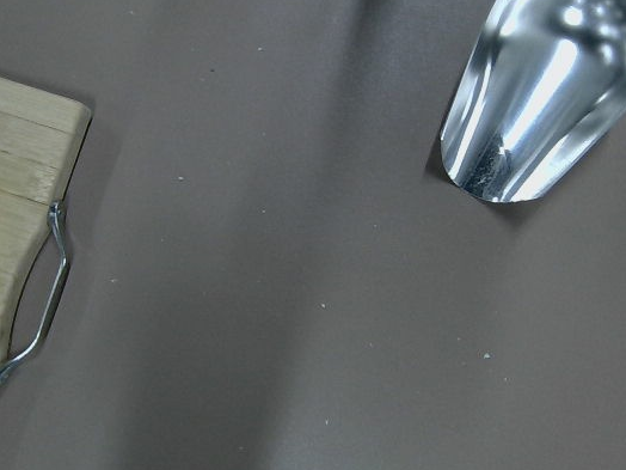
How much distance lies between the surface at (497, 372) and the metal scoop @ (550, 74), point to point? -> ~18.0 centimetres
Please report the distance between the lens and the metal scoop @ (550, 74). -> ~32.4 centimetres
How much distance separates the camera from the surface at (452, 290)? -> ~34.3 centimetres
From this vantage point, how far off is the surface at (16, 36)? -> ~35.3 centimetres
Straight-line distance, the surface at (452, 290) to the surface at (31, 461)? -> ~27.7 centimetres
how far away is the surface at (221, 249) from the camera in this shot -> ~34.4 centimetres
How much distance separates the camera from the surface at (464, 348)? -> ~34.1 centimetres
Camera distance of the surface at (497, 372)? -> ~34.0 centimetres
